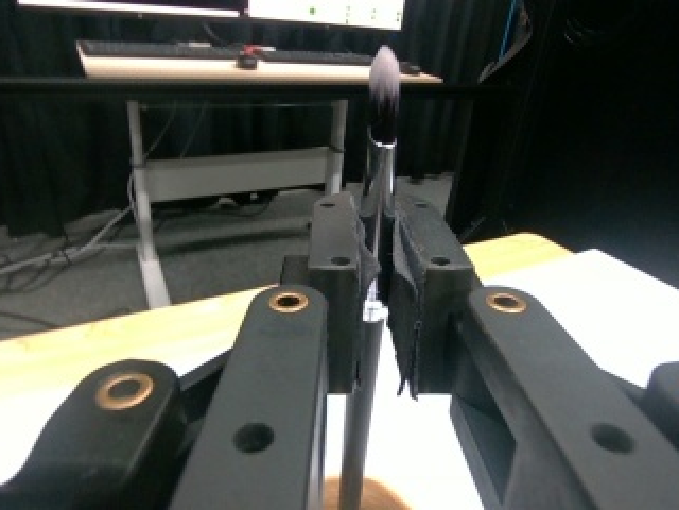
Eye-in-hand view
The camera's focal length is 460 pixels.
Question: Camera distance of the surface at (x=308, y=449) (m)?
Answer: 0.051 m

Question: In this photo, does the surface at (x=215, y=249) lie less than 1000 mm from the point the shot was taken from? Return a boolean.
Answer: false

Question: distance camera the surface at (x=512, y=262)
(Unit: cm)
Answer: 58.5 cm

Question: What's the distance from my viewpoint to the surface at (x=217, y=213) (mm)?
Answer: 2164 mm

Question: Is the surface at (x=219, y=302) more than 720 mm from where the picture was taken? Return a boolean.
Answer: false

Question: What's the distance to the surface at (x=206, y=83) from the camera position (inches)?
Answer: 39.8 in

